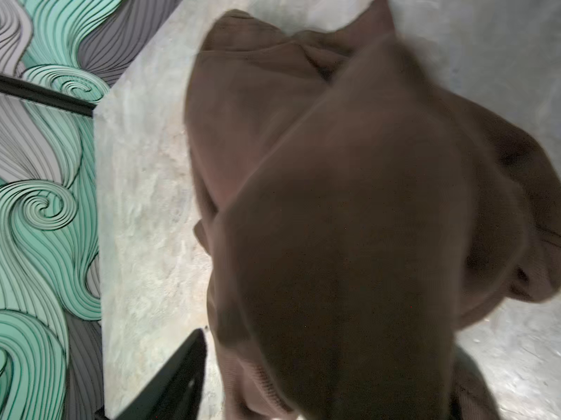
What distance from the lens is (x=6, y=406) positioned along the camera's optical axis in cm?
47.2

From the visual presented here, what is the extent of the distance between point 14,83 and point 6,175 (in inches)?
7.99

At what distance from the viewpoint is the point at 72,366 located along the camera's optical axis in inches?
21.90

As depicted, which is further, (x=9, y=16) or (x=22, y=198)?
(x=22, y=198)

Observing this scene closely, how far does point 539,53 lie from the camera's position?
6.04 inches

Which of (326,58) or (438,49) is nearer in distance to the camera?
(438,49)

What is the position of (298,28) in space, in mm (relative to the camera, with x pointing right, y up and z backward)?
(20, 188, -258)

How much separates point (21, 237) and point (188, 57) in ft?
1.758

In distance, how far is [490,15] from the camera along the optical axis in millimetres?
168

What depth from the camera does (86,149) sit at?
2.128ft

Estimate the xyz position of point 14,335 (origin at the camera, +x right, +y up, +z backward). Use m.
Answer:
(-0.559, -0.246, -0.494)

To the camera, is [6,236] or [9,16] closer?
[9,16]

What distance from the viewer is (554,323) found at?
14.8cm

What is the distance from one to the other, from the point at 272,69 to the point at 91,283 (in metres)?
0.694

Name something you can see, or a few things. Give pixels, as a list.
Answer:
- blurred trousers (353, 218)

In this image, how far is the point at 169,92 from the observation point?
414 millimetres

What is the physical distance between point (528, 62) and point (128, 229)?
60.8 centimetres

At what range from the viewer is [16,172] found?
534mm
